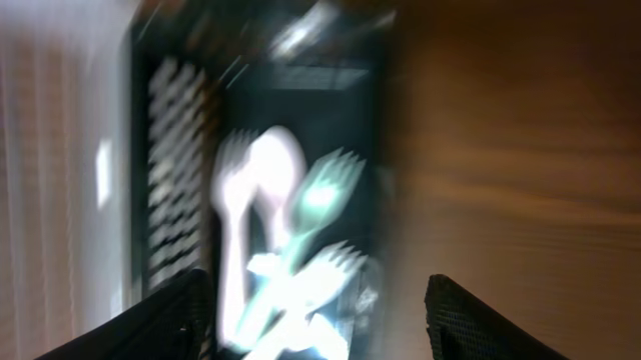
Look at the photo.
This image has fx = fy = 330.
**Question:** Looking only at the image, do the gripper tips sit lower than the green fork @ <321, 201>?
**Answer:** yes

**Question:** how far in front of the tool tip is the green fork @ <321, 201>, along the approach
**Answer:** ~13.3cm

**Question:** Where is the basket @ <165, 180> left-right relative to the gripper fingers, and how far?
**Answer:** 8.9cm to the left

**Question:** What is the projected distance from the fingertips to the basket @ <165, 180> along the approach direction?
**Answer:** ~9.9cm

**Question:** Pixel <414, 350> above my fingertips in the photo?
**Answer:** no

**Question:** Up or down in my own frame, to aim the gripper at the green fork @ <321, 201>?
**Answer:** down

